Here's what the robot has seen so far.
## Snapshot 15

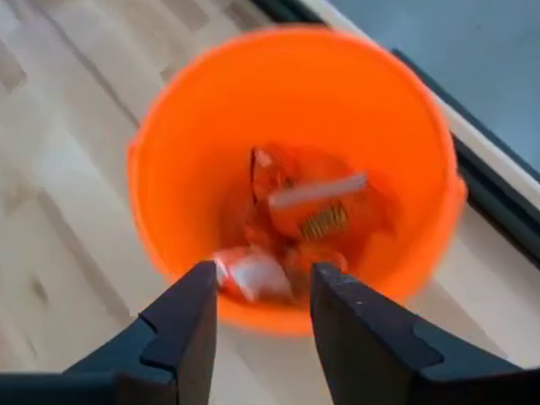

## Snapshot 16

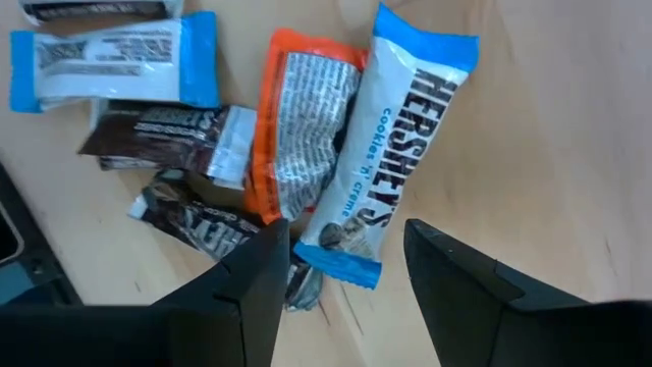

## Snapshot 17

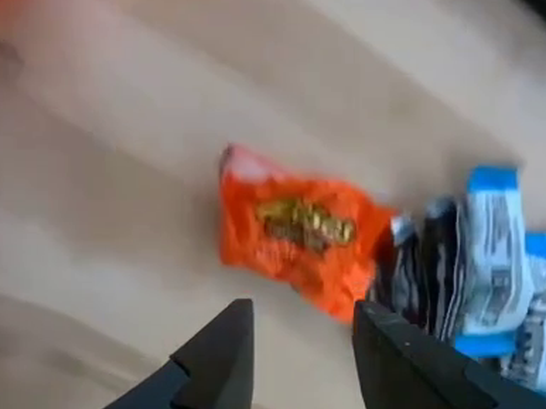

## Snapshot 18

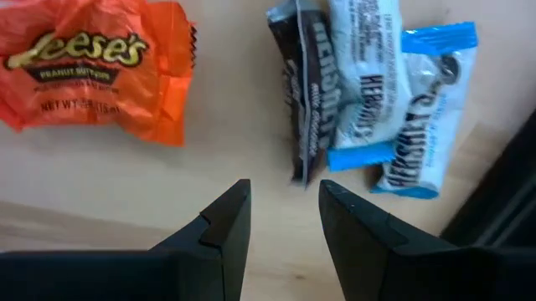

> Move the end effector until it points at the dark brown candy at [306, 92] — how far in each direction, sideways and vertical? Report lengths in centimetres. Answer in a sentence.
To aim the arm at the dark brown candy at [306, 92], jog it 0.5 cm to the right and 4.0 cm up.
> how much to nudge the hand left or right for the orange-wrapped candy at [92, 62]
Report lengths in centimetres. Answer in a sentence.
The left/right gap between the gripper fingers and the orange-wrapped candy at [92, 62] measures 7.1 cm to the left.
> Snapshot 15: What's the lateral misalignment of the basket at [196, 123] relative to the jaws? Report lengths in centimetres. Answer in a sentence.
The arm's lateral step to align the jaws with the basket at [196, 123] is 3.1 cm to the left.
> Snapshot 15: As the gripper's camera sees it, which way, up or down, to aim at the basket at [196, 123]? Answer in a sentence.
In image space, the end effector points at the basket at [196, 123] after moving up.
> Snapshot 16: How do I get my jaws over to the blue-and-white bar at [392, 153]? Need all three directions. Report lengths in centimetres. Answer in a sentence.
To touch the blue-and-white bar at [392, 153], the robot must shift its gripper 1.1 cm to the right, 2.8 cm up and 0.2 cm forward.
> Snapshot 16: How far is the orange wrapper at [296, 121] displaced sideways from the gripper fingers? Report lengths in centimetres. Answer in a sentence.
The side offset from the fingertips to the orange wrapper at [296, 121] works out to 1.9 cm to the left.
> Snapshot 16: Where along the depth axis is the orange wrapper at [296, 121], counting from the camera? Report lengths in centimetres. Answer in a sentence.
The orange wrapper at [296, 121] lies at roughly 10.0 cm from the camera.
